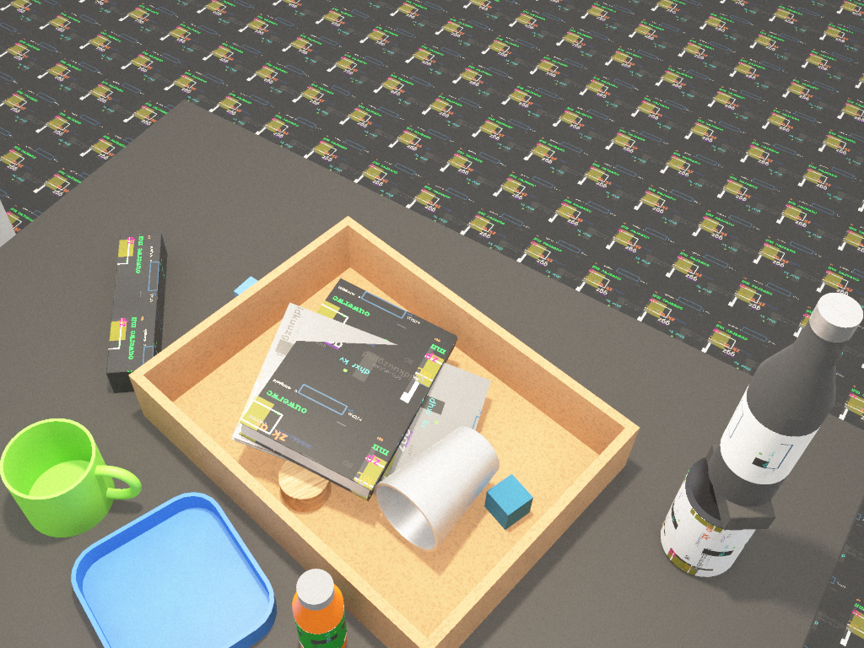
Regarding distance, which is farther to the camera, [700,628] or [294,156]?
[294,156]

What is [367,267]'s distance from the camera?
3.647ft

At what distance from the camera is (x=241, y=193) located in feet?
3.982

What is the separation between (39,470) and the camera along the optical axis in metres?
0.958

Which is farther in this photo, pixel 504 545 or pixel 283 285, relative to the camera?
pixel 283 285

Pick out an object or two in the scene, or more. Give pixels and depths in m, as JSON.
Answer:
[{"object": "bottle", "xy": [784, 407], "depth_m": 0.712}, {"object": "book", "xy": [350, 391], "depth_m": 0.952}]

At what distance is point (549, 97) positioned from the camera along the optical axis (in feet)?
9.029

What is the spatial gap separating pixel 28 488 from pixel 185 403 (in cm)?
17.1

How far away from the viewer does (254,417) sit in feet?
3.001

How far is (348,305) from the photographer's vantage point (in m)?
1.013

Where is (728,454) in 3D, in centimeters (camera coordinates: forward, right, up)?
(79.3, 24.2, -10.6)

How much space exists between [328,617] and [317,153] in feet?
6.326

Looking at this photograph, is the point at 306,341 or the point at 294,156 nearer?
the point at 306,341

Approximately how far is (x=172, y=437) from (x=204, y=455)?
0.069 metres

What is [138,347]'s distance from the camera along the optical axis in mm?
1020

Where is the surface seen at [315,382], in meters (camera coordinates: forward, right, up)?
(0.950, -0.114, -0.057)

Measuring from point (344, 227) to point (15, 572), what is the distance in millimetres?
480

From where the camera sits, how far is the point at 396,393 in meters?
0.962
